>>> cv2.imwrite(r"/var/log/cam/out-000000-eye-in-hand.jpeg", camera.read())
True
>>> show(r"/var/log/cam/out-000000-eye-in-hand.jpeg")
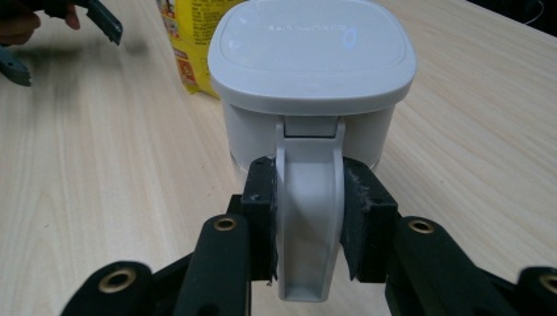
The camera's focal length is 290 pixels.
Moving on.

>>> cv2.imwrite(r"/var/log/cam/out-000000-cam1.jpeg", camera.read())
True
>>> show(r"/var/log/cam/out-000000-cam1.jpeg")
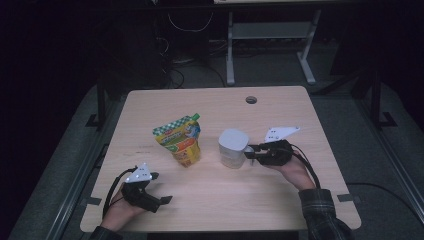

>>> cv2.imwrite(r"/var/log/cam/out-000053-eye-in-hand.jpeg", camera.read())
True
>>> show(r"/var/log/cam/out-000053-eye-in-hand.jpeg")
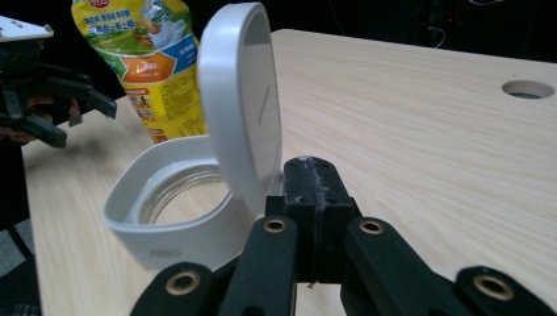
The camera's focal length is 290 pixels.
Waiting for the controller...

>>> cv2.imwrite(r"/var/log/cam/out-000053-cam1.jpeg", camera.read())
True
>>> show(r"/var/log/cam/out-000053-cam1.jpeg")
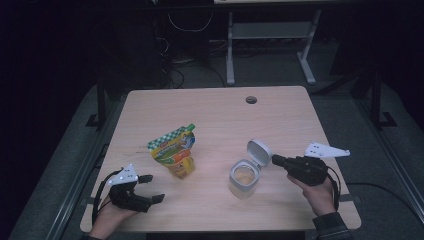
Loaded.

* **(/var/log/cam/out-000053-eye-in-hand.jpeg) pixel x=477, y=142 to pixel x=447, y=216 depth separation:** 6cm.
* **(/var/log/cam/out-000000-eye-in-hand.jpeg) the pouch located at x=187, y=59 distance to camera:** 24cm.
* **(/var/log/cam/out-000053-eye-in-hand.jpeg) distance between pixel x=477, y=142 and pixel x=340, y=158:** 14cm.
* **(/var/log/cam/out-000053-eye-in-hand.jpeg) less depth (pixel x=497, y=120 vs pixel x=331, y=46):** Pixel x=497, y=120.
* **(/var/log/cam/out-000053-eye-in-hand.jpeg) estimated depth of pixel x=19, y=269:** 37cm.
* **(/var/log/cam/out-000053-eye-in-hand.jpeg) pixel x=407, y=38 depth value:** 131cm.
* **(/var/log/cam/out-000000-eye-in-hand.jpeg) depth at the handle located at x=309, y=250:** 9cm.
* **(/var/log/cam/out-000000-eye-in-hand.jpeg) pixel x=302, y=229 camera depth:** 9cm.
